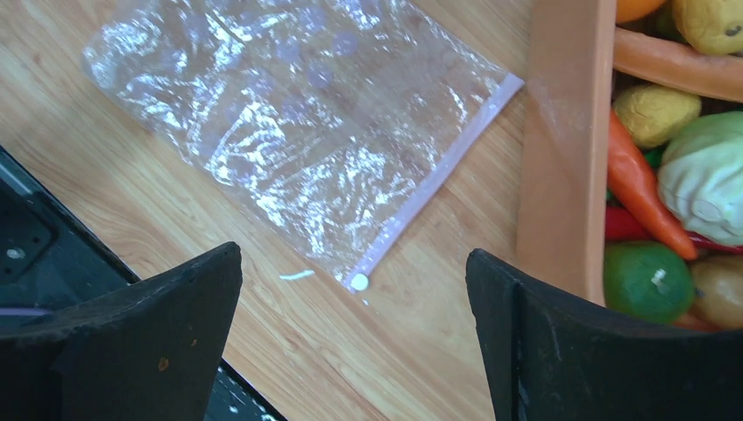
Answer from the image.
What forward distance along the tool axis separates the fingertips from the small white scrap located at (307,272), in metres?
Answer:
Around 0.105 metres
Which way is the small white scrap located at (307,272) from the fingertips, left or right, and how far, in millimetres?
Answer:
Left by 53 millimetres
